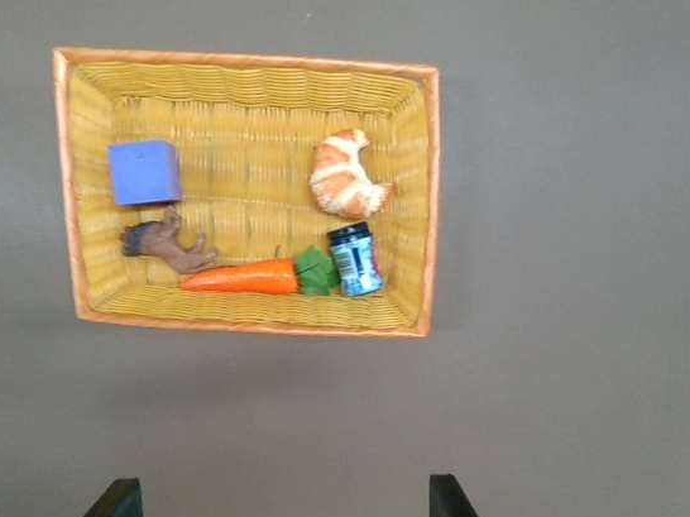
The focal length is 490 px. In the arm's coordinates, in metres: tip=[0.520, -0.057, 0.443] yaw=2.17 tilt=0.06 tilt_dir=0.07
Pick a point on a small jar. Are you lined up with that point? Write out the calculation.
Small jar: at (351, 243)
Spot straight below the gripper: (318, 296)
Gap right in the image ≈ 0.039 m
Gap up in the image ≈ 0.062 m
Image right, in the arm's axes = (cos(yaw), sin(yaw)) = (cos(2.17), sin(2.17)) = (-0.564, 0.826)
Image up, in the arm's axes = (-sin(yaw), cos(yaw)) = (-0.826, -0.564)
Move = gap right × image right + gap up × image up = 0.039 × (-0.564, 0.826) + 0.062 × (-0.826, -0.564) = (-0.073, -0.003) m
Target = tip + move = (0.520, -0.057) + (-0.073, -0.003) = (0.447, -0.060) m
Distance to move = √((-0.073)² + (-0.003)²) = 0.073 m
Lined up (within 0.02 m)? 0.073 ≥ 0.02, so no
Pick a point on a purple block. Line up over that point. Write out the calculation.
Purple block: at (144, 167)
Spot straight below the gripper: (318, 296)
Gap right in the image ≈ -0.178 m
Gap up in the image ≈ 0.145 m
Image right, in the arm's axes = (cos(yaw), sin(yaw)) = (cos(2.17), sin(2.17)) = (-0.564, 0.826)
Image up, in the arm's axes = (-sin(yaw), cos(yaw)) = (-0.826, -0.564)
Move = gap right × image right + gap up × image up = -0.178 × (-0.564, 0.826) + 0.145 × (-0.826, -0.564) = (-0.019, -0.229) m
Target = tip + move = (0.520, -0.057) + (-0.019, -0.229) = (0.501, -0.286) m
Distance to move = √((-0.019)² + (-0.229)²) = 0.230 m
Lined up to begin with (within 0.02 m)? 0.230 ≥ 0.02, so no
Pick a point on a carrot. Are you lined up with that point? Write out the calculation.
Carrot: at (271, 277)
Spot straight below the gripper: (318, 296)
Gap right in the image ≈ -0.054 m
Gap up in the image ≈ 0.024 m
Image right, in the arm's axes = (cos(yaw), sin(yaw)) = (cos(2.17), sin(2.17)) = (-0.564, 0.826)
Image up, in the arm's axes = (-sin(yaw), cos(yaw)) = (-0.826, -0.564)
Move = gap right × image right + gap up × image up = -0.054 × (-0.564, 0.826) + 0.024 × (-0.826, -0.564) = (0.011, -0.058) m
Target = tip + move = (0.520, -0.057) + (0.011, -0.058) = (0.531, -0.115) m
Distance to move = √(0.011² + (-0.058)²) = 0.059 m
Lined up (within 0.02 m)? 0.059 ≥ 0.02, so no
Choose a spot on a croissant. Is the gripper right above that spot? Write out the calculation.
Croissant: at (344, 190)
Spot straight below the gripper: (318, 296)
Gap right in the image ≈ 0.031 m
Gap up in the image ≈ 0.119 m
Image right, in the arm's axes = (cos(yaw), sin(yaw)) = (cos(2.17), sin(2.17)) = (-0.564, 0.826)
Image up, in the arm's axes = (-sin(yaw), cos(yaw)) = (-0.826, -0.564)
Move = gap right × image right + gap up × image up = 0.031 × (-0.564, 0.826) + 0.119 × (-0.826, -0.564) = (-0.116, -0.042) m
Target = tip + move = (0.520, -0.057) + (-0.116, -0.042) = (0.404, -0.099) m
Distance to move = √((-0.116)² + (-0.042)²) = 0.123 m
Lined up (within 0.02 m)? 0.123 ≥ 0.02, so no
